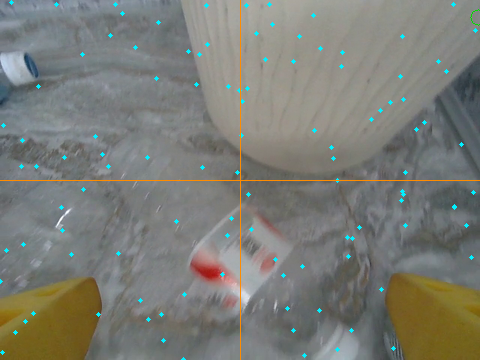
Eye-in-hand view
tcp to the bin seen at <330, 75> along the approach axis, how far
Approximately 0.101 m.

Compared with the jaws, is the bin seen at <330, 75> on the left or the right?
Right.

